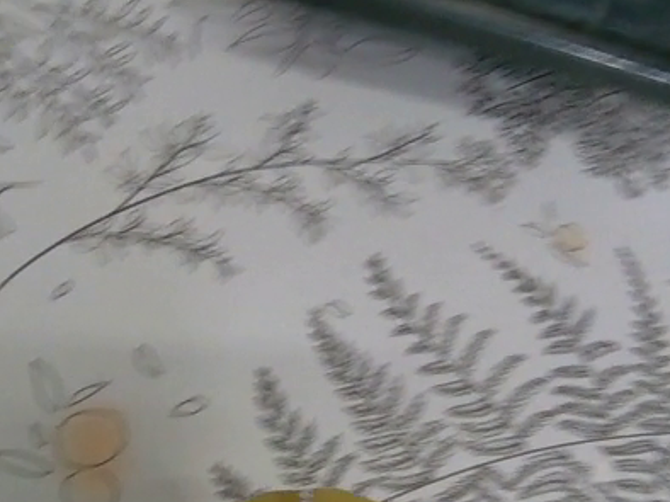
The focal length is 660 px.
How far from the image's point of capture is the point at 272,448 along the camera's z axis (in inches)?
5.23

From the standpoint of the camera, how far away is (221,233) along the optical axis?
5.64 inches

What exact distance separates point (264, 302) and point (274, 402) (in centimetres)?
2.1

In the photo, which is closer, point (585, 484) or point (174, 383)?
point (174, 383)

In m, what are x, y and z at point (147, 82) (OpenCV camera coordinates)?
(-0.042, -0.038, 0.148)

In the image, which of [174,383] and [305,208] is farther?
[305,208]

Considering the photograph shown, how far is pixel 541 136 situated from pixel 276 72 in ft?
0.242

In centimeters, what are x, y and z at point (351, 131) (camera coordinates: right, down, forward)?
(0.4, -2.9, 16.2)

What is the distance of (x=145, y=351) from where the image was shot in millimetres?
130

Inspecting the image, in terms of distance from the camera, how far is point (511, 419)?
153 mm

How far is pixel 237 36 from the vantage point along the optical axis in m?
0.160

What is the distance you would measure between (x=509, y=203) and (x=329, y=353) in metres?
0.064

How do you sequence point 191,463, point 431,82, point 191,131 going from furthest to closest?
point 431,82
point 191,131
point 191,463

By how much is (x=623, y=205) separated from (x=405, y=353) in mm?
80

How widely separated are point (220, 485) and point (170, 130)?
77 mm

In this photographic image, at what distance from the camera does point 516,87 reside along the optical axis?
18.4cm

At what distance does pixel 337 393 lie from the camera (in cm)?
14.1

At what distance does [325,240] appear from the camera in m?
0.151

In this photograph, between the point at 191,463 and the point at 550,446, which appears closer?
the point at 191,463

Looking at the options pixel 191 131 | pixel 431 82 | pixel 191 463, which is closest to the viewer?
pixel 191 463

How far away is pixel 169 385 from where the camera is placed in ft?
0.426

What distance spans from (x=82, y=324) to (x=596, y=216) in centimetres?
13.2

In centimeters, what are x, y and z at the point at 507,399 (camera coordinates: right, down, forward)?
(4.0, 3.4, 15.5)
